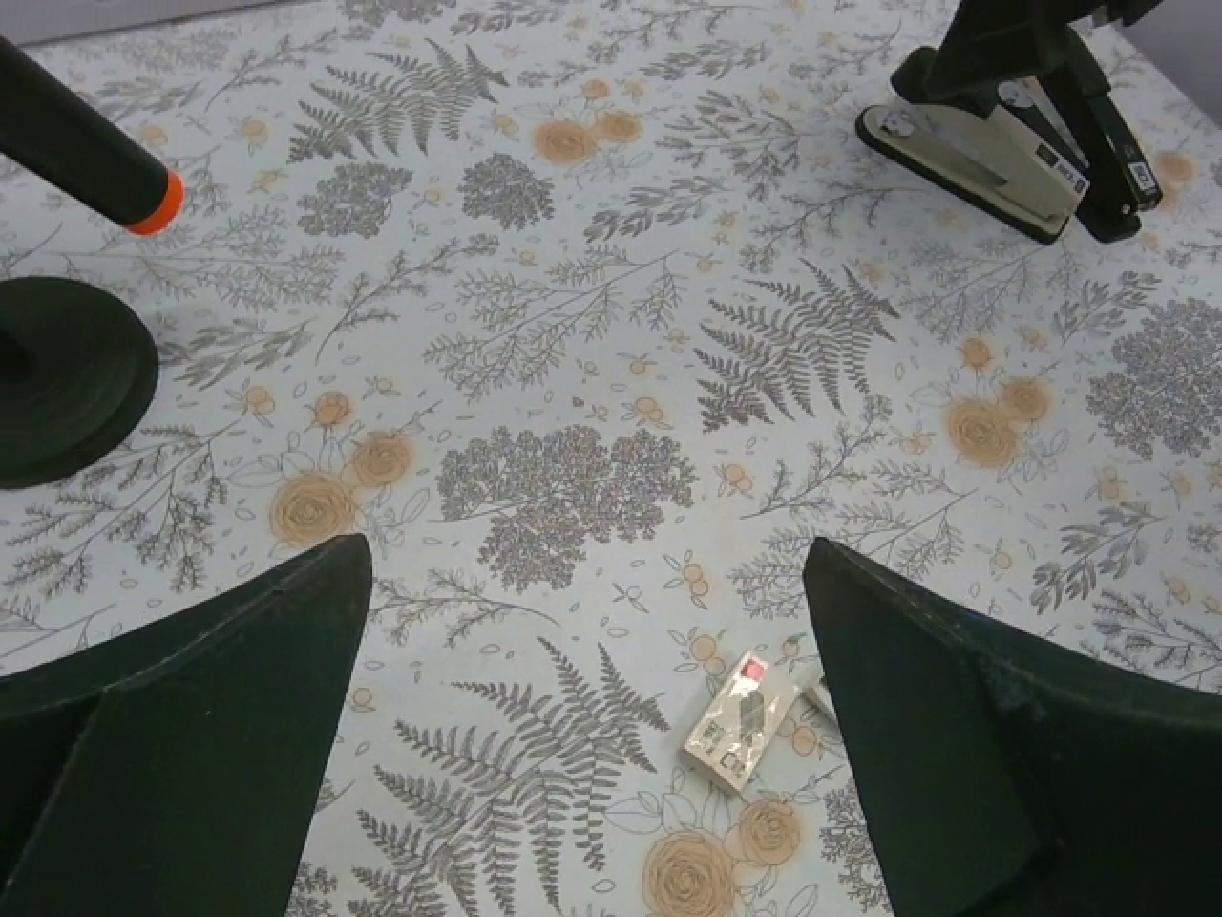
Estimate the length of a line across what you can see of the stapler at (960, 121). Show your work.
Actual size ~ 17.1 cm
Opposite edges: (858, 121), (1123, 121)
Size in pixels = 1123 - 858 = 265 px
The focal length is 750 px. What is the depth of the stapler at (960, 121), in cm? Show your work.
Distance = focal length * actual size / size in pixels = 750 * 17.1 / 265 = 48.4 cm
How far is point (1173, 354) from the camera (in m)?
0.47
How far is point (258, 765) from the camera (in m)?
0.10
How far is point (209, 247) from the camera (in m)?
0.42
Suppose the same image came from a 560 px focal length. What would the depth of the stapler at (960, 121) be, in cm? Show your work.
Distance = focal length * actual size / size in pixels = 560 * 17.1 / 265 = 36.1 cm
